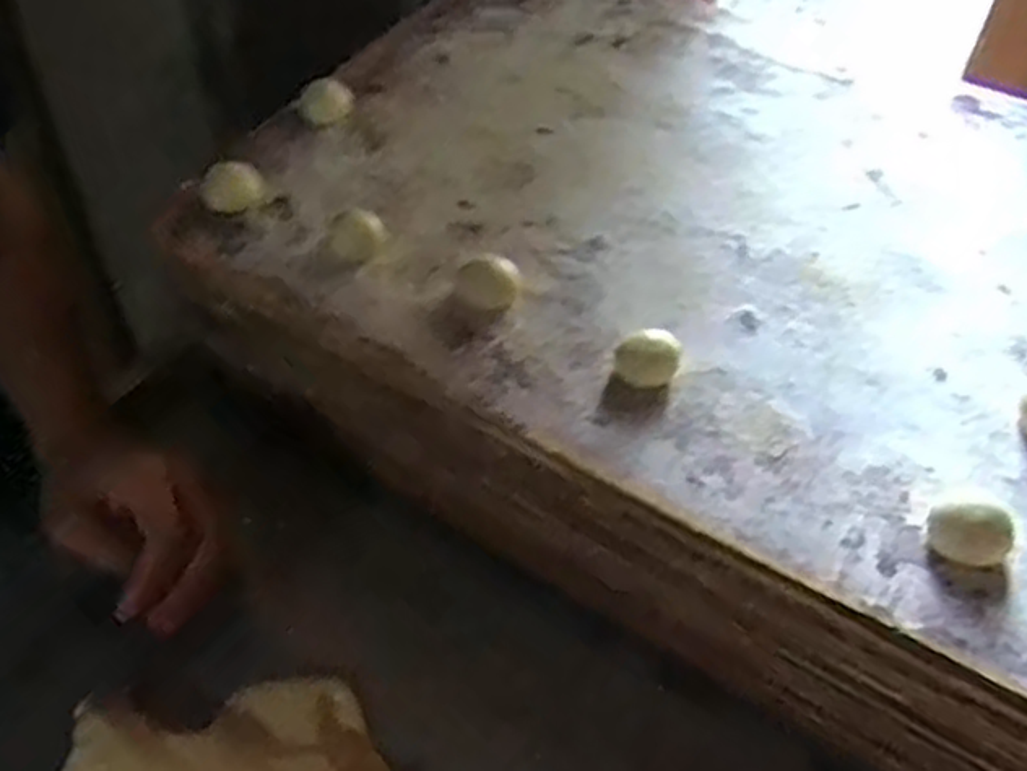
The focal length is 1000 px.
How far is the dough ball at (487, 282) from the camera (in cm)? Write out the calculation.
Endpoints: (454, 282), (521, 282)
Physical size ~ 3.7 cm
Size in the image = 521 - 454 = 67 px
Depth = focal length * physical size / size in the image = 1000 * 3.7 / 67 = 55.2 cm
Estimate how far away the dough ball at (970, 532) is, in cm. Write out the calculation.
Endpoints: (925, 531), (1015, 531)
Physical size ~ 3.9 cm
Size in the image = 1015 - 925 = 90 px
Depth = focal length * physical size / size in the image = 1000 * 3.9 / 90 = 43.3 cm
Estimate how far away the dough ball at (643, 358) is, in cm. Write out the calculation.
Endpoints: (613, 356), (682, 356)
Physical size ~ 3.5 cm
Size in the image = 682 - 613 = 69 px
Depth = focal length * physical size / size in the image = 1000 * 3.5 / 69 = 50.7 cm
